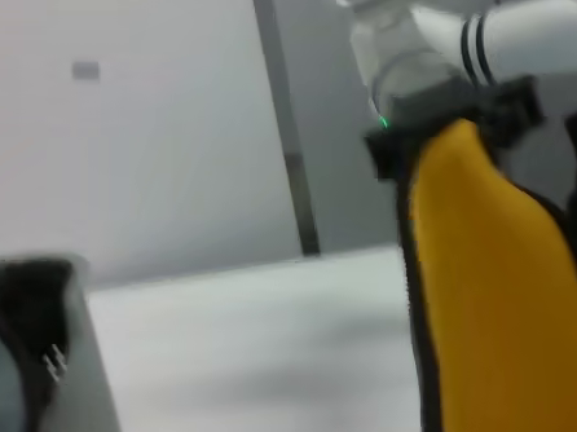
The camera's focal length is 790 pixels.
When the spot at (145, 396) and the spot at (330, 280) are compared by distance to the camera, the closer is the spot at (145, 396).
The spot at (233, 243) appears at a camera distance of 95.7 centimetres.
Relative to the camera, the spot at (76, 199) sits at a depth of 90.5 centimetres.
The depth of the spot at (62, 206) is 90.6 centimetres.
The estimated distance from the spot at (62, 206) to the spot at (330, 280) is 31.9 centimetres.
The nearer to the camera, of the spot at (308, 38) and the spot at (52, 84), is the spot at (52, 84).
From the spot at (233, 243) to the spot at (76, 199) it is 19.0 centimetres.
